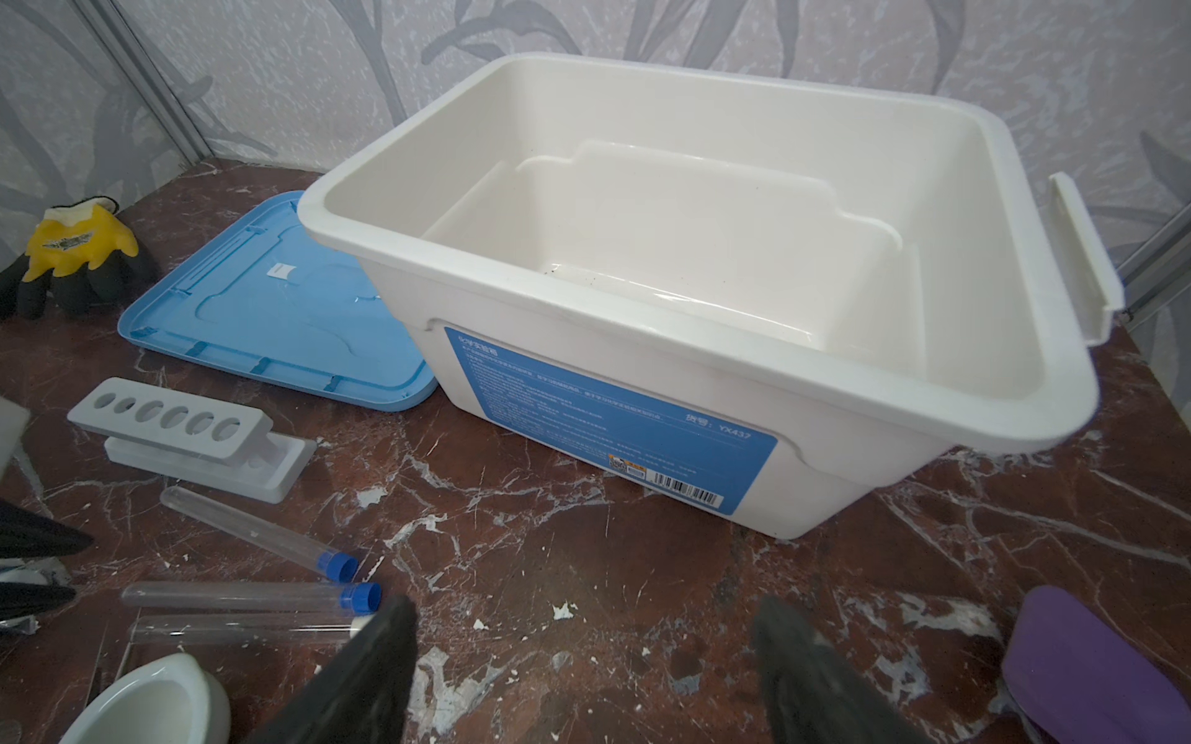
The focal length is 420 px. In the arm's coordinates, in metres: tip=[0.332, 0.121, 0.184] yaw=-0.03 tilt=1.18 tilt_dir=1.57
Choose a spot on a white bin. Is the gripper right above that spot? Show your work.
White bin: at (644, 387)
Where the gripper would land: (594, 699)
Offset right in the picture ~ 0.029 m
Offset up in the picture ~ 0.099 m
Picture right, in the arm's axes = (cos(yaw), sin(yaw)) = (cos(-0.03), sin(-0.03)) = (1.000, -0.030)
Picture up, in the arm's axes = (-sin(yaw), cos(yaw)) = (0.030, 1.000)
Move = offset right * picture right + offset up * picture up = 0.029 * (1.000, -0.030) + 0.099 * (0.030, 1.000) = (0.032, 0.098) m
Goal = tip + move = (0.332, 0.121) + (0.032, 0.098) = (0.364, 0.219) m
Length of the move = sqrt(0.032**2 + 0.098**2) = 0.103 m
Lined up (within 0.02 m)? 0.103 >= 0.02, so no
